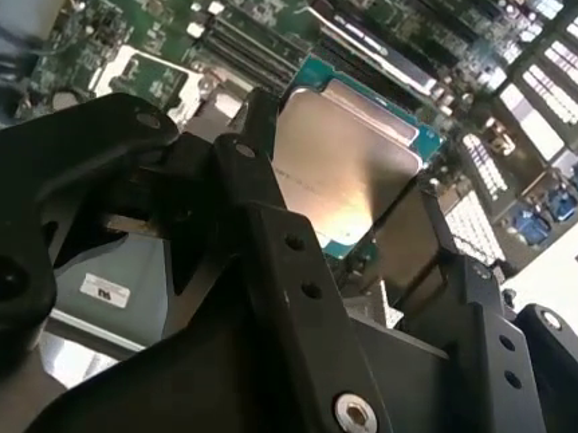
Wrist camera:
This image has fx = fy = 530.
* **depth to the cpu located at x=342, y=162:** 6 in
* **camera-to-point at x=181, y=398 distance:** 3 in
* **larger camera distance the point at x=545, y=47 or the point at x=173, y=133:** the point at x=545, y=47
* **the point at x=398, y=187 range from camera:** 6 in
